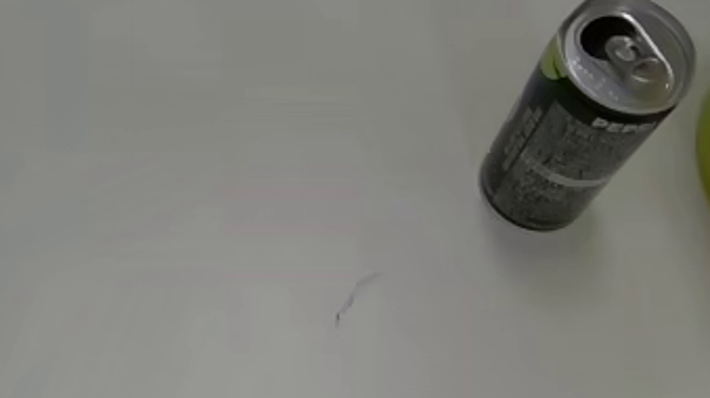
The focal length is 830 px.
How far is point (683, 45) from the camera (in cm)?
29.5
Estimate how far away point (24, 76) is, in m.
0.368
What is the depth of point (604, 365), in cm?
35.8
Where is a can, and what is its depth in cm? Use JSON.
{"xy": [585, 114], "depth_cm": 29.2}
